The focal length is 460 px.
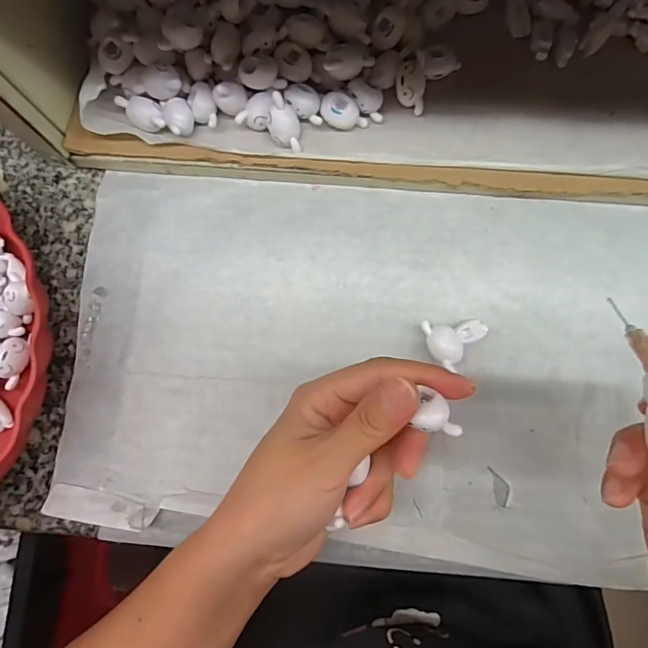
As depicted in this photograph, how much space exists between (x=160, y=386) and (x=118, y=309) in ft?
0.180

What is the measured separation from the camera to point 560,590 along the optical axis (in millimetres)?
324

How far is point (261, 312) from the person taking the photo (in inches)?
10.83

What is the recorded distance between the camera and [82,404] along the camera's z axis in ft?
0.889

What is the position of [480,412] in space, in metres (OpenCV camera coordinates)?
(0.089, 0.050, 0.260)

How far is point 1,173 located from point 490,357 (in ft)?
1.103

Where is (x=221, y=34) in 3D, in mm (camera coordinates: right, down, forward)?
(-59, -167, 263)

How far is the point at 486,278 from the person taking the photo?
0.273 meters

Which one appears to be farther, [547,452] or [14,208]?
[14,208]

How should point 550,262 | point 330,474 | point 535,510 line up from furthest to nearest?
point 550,262, point 535,510, point 330,474

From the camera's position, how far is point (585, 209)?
27.8 cm

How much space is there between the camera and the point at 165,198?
0.293m

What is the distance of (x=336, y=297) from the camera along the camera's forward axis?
0.274 meters

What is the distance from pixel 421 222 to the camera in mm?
282

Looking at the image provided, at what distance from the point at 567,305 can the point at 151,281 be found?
0.251 metres

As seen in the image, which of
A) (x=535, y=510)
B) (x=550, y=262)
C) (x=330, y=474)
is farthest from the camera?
(x=550, y=262)

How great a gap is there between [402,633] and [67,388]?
0.232 meters

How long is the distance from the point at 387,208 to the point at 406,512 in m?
0.179

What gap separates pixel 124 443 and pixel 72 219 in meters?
0.148

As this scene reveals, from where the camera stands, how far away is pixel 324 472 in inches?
7.31

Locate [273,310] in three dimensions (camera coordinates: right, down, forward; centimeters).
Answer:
(-3.0, -0.8, 27.5)

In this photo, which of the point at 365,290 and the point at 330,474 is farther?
the point at 365,290
